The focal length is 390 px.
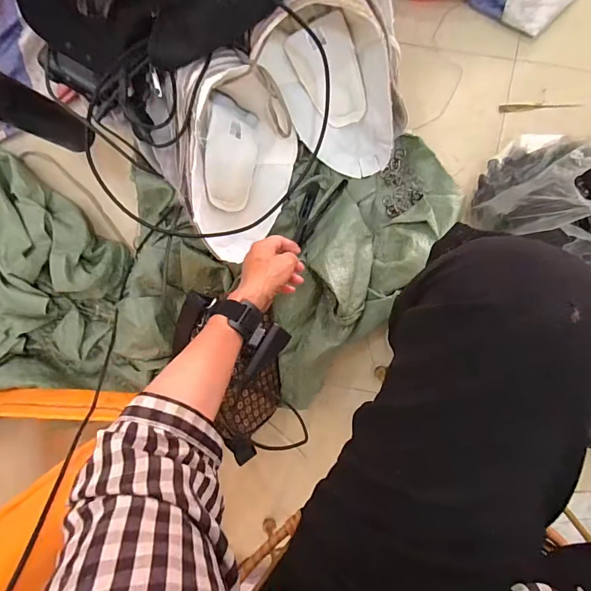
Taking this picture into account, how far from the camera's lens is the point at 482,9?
23.52 inches

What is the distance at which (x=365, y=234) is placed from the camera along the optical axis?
0.608m

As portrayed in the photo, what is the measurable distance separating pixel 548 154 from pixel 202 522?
627 millimetres

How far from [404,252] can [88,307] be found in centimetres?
57.5

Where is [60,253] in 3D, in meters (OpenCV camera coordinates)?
(-0.384, -0.073, 0.661)

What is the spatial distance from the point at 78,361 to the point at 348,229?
1.765 ft

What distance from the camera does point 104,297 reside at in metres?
0.712

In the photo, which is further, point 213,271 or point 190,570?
point 213,271

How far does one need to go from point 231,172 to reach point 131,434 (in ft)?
1.327

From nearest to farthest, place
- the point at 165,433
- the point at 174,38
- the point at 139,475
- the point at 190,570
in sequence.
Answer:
the point at 190,570
the point at 139,475
the point at 165,433
the point at 174,38

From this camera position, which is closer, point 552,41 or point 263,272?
point 263,272

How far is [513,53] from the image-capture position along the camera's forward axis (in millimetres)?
611

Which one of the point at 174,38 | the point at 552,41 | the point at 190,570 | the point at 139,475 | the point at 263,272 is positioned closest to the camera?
the point at 190,570

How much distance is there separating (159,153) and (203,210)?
133 millimetres

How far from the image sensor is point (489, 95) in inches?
24.61

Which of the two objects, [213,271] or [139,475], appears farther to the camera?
[213,271]

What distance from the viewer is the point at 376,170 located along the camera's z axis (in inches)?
24.62

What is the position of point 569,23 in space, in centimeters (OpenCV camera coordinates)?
(46.9, -46.7, 61.2)

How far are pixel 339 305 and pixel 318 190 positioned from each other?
0.201m

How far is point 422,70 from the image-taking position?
62.1 centimetres

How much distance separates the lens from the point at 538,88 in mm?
606

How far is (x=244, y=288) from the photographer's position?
43.5cm

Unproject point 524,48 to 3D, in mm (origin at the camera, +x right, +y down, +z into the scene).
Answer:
(386, -418, 609)
